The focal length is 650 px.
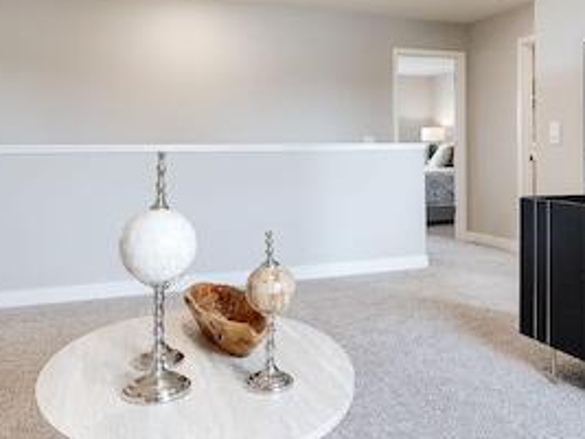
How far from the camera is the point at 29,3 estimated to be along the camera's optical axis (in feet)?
18.0

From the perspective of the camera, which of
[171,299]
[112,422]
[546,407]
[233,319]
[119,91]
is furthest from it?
[119,91]

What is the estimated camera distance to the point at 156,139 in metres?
5.88

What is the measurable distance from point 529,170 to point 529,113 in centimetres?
54

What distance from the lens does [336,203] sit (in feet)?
16.7

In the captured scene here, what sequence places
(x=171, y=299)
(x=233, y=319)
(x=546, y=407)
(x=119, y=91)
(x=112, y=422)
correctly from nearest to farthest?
(x=112, y=422)
(x=233, y=319)
(x=546, y=407)
(x=171, y=299)
(x=119, y=91)

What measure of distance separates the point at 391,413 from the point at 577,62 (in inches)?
72.8

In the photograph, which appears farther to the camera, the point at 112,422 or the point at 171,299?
the point at 171,299

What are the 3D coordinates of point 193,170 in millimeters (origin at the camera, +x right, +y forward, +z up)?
(-671, 4752, 366)

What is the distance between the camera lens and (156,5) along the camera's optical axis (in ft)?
18.8

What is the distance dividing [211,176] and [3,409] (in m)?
2.38

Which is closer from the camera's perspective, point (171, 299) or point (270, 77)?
point (171, 299)

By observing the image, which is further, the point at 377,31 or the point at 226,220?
the point at 377,31

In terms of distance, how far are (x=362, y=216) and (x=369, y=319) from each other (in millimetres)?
1525

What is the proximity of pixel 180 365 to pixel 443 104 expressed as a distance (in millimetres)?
10037

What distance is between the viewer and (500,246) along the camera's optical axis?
6.18 meters

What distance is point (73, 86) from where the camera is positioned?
5.64 metres

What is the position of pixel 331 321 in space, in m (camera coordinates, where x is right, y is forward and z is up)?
(0.25, 3.77, -0.58)

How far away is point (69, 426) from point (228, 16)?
5035 mm

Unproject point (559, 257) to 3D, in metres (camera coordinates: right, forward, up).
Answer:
(1.12, 2.58, -0.16)

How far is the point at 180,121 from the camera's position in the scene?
5.88 m

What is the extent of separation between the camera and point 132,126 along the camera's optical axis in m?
5.79

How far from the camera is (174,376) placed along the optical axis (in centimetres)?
162
